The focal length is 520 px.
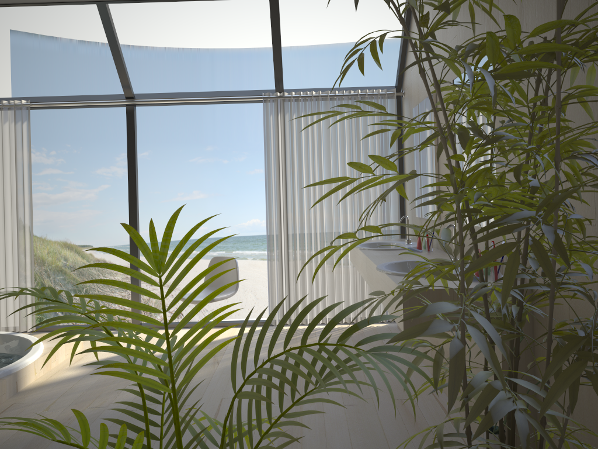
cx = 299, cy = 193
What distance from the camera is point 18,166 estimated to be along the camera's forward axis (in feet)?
15.2

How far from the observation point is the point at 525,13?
210cm

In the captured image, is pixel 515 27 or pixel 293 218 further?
pixel 293 218

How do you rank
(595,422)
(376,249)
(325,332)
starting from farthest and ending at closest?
1. (376,249)
2. (595,422)
3. (325,332)

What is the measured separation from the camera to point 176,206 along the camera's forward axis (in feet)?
48.4

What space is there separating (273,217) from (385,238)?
1.03 m

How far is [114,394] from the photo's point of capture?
3.13 meters

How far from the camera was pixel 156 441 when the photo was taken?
2509mm

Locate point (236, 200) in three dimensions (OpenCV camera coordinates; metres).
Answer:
(-1.82, 0.20, 15.00)

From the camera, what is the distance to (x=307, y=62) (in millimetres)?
14963

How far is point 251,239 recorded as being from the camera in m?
15.0

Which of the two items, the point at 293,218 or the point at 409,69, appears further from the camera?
the point at 293,218

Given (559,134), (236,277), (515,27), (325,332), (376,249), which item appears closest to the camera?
(515,27)

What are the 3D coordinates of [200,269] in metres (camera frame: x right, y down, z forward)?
(-2.84, 2.18, 14.86)

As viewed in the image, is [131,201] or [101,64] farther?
[101,64]

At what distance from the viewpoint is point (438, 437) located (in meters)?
1.00

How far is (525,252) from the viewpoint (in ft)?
3.41

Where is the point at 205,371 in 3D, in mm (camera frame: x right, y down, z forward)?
(-633, 1208, 3510)

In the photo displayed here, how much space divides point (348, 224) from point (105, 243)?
11.1m

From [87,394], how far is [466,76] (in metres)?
2.92

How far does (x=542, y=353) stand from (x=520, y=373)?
0.14 metres

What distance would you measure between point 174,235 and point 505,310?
14.4m

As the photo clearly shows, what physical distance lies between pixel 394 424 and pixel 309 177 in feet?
7.90
